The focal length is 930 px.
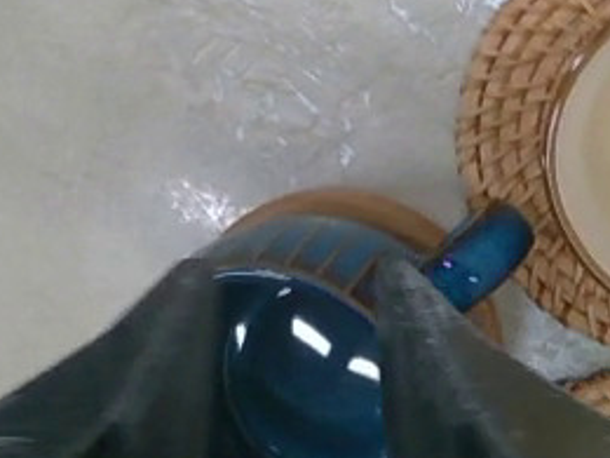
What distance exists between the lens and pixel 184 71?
25.5cm

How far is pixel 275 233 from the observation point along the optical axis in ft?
0.687

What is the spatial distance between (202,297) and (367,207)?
0.390ft

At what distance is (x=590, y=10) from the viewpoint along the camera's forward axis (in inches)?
8.56

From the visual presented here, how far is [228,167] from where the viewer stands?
257mm

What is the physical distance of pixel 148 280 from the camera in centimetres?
26.9

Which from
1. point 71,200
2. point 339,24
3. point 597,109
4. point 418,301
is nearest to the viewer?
point 418,301

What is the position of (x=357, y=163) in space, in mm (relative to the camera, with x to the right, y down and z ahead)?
(14, -18, 246)

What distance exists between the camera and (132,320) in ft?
0.375

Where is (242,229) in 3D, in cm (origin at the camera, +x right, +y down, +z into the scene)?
(-1.5, 0.0, 23.1)

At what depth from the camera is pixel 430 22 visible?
235 millimetres

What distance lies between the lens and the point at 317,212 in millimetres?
240

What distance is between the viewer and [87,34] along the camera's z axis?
0.858 feet

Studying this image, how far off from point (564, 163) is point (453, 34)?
71 mm

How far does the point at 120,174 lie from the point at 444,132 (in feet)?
0.308

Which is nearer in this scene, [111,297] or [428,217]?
[428,217]

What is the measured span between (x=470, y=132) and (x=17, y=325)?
0.149 m

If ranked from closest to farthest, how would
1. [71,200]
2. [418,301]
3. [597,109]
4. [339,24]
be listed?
[418,301], [597,109], [339,24], [71,200]

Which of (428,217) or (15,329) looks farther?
(15,329)

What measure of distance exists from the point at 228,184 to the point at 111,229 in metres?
0.039

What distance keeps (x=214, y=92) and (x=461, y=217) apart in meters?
0.075

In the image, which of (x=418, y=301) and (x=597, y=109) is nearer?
(x=418, y=301)

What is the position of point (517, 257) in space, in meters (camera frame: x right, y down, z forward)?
(0.042, 0.005, 0.182)
